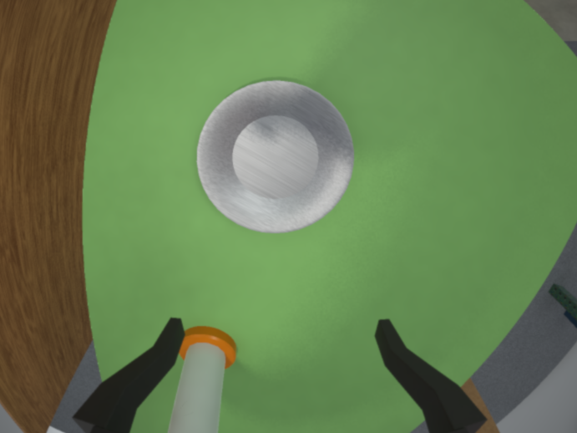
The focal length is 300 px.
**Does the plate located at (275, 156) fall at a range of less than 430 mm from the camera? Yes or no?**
Yes.

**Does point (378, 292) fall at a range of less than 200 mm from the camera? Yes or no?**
No.

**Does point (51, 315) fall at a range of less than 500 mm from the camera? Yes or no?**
No.

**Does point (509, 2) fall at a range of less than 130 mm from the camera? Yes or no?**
No.

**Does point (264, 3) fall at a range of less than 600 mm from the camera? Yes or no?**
Yes.

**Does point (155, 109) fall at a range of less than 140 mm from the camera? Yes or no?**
No.

